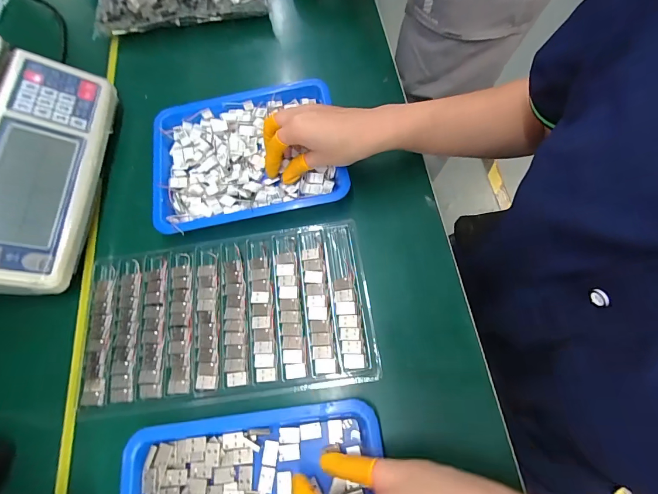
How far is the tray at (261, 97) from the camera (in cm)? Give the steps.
Edge pixels: (152, 208), (347, 169)
True span ≈ 23.0 cm
Span in pixels = √((347 − 152)² + (208 − 169)²) = 199 px
Focal length ≈ 350 px
Depth = focal length × true span ÷ span in pixels = 350 × 23.0 ÷ 199 = 40.5 cm
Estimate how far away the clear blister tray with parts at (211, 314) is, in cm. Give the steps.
Edge pixels: (86, 340), (370, 304)
True span ≈ 28.9 cm
Span in pixels = √((370 − 86)² + (340 − 304)²) = 286 px
Depth = focal length × true span ÷ span in pixels = 350 × 28.9 ÷ 286 = 35.4 cm
